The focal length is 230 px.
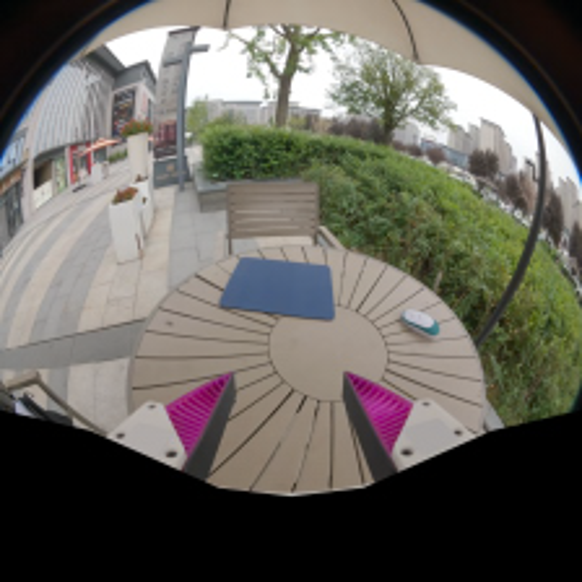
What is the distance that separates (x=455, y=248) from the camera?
138.5cm

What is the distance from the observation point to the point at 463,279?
4.226 ft

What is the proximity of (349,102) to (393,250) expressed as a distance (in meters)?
4.962

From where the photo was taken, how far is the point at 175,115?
10.496 feet

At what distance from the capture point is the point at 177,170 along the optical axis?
12.933ft

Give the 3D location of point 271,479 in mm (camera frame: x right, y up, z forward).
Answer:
(-27, -258, 226)

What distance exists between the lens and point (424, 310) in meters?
0.527

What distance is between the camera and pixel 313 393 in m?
0.345

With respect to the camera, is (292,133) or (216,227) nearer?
(216,227)

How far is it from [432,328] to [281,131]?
3486 mm

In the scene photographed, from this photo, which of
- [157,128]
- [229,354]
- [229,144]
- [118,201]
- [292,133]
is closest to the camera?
[229,354]

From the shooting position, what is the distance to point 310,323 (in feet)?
1.542

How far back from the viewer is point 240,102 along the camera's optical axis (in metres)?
3.695

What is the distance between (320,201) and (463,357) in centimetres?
252.3

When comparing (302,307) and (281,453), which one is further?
(302,307)

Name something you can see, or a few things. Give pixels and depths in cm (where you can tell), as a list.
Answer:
- small grey mouse (422,323): 45.2 cm
- wooden bench (274,214): 109.8 cm
- round slatted wooden table (261,352): 40.2 cm
- green hedge (430,209)

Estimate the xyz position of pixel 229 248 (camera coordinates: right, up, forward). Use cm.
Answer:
(-30.7, 21.0, 110.2)

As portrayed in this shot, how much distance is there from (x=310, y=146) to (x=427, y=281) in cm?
278.6
